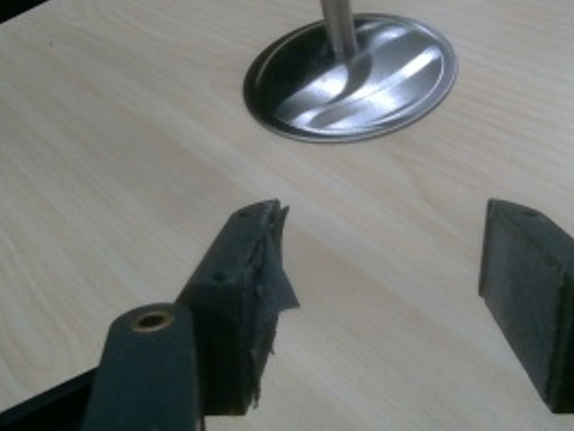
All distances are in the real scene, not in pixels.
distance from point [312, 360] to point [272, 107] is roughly 17.0 centimeters
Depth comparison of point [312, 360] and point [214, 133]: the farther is point [214, 133].
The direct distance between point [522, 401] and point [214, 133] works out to 23.1 centimeters.
